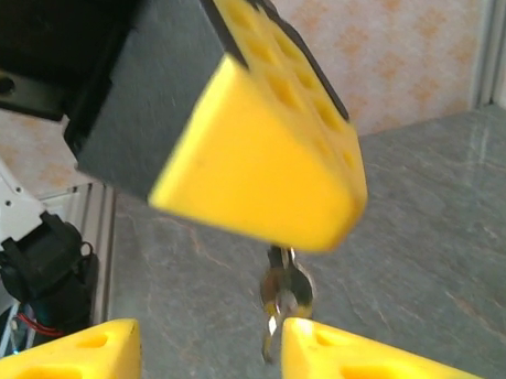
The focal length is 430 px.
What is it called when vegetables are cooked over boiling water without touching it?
Steaming
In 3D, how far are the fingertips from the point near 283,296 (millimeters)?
18 mm
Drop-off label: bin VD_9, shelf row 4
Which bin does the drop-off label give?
The label gives bin VD_9.
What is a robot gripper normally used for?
Grasping and moving objects
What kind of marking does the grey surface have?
Marble-like veins
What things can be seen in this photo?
There are yellow gripper fingers, a larger yellow and dark grey gripper part, something shiny that looks like keys, a grey surface, a patterned wall and part of a robot arm.
